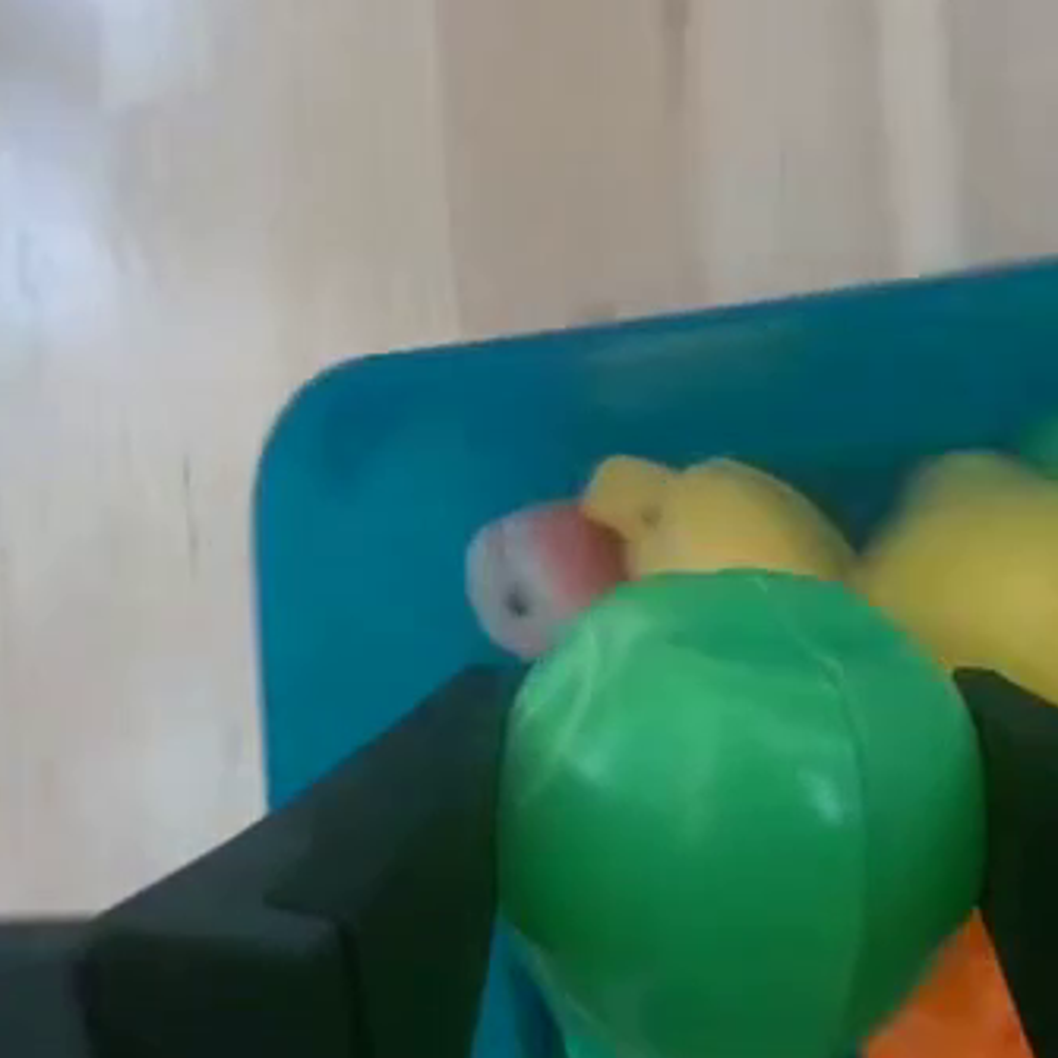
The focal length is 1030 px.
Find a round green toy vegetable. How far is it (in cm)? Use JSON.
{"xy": [737, 806], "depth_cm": 8.4}
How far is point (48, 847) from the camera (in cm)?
25.6
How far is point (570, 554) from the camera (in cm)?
15.8
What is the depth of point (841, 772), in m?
0.085
